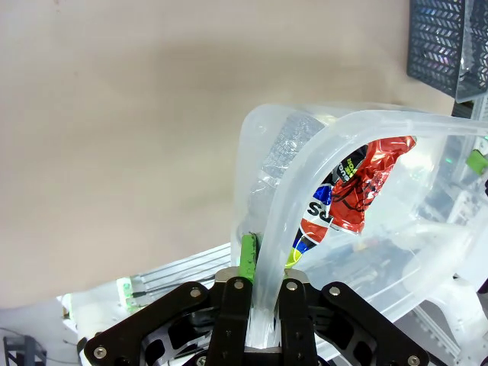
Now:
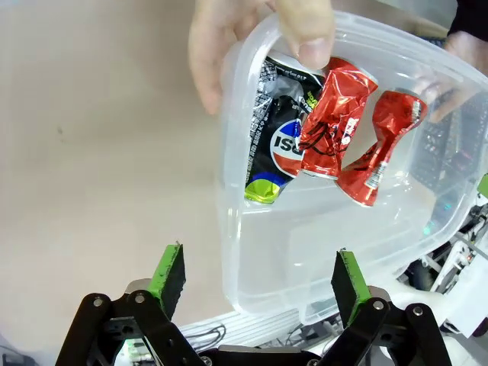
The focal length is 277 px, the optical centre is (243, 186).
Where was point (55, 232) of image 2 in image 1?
[38, 127]
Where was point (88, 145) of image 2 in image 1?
[86, 14]
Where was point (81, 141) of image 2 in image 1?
[78, 10]
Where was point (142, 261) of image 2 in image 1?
[141, 162]
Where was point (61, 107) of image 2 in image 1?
out of view
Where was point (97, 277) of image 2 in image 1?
[86, 187]
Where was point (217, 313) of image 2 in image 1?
[228, 239]
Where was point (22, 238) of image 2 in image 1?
[0, 141]
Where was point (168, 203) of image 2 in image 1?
[172, 83]
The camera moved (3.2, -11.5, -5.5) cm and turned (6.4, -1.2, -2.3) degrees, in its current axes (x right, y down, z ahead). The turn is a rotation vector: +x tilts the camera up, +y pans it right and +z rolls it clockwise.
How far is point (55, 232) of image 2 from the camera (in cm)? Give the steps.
Same point in image 1: (38, 127)
Lens distortion: too large to triangulate
Estimated depth ≈ 32.5 cm
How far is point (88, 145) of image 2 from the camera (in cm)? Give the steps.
Same point in image 1: (86, 14)
Lens distortion: too large to triangulate
Estimated depth ≈ 29.9 cm
